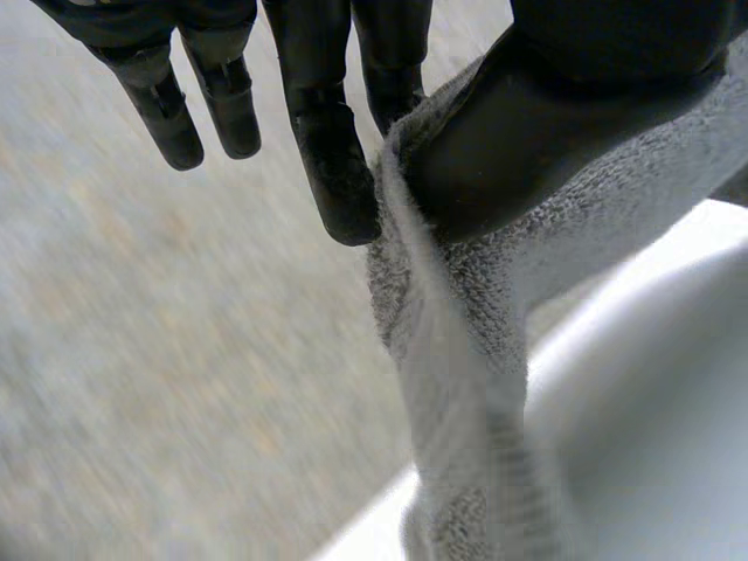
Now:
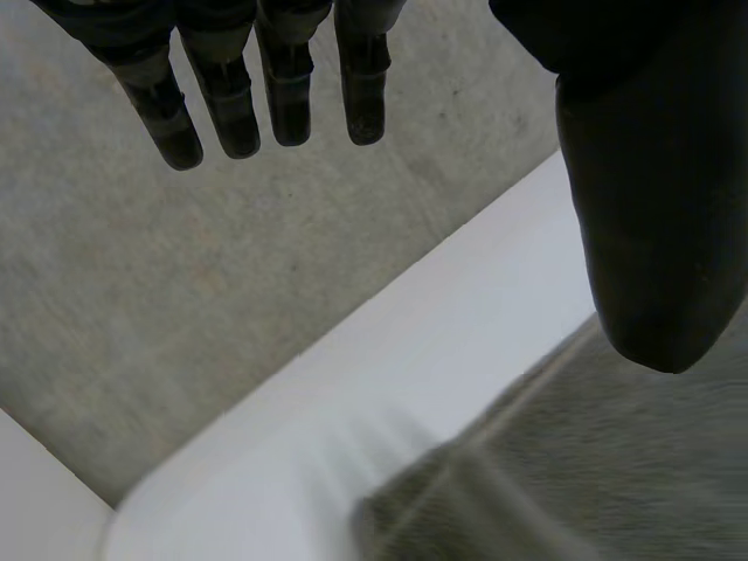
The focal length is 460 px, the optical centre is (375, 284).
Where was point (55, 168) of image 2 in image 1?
[115, 321]
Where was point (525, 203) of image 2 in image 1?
[602, 328]
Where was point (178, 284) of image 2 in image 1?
[233, 437]
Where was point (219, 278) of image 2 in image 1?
[276, 427]
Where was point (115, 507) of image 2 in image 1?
out of view
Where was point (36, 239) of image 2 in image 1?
[90, 395]
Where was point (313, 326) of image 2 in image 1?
[379, 476]
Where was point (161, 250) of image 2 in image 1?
[217, 400]
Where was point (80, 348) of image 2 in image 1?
[125, 517]
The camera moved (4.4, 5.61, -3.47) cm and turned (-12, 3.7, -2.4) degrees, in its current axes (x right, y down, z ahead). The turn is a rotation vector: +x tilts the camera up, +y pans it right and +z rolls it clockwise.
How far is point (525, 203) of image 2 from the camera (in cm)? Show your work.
Same point in image 1: (602, 328)
Lens distortion: small
Corrected for the turn = (602, 328) rotated by (12, -3.7, 2.4) degrees = (566, 240)
Parallax in x = 566 - 525 = 41 px
Pixels from centre = 566 - 375 = 191 px
Depth = (focal length * move right - pixels from centre * move ahead) / parallax = (460 * 4.4 - 191 * (-3.47)) / 41 = (2024 - (-662.77)) / 41 = 2686.77 / 41 = 65.5 cm
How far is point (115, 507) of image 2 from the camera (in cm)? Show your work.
Same point in image 1: out of view, so can't triangulate
Estimated depth ≈ 55.8 cm
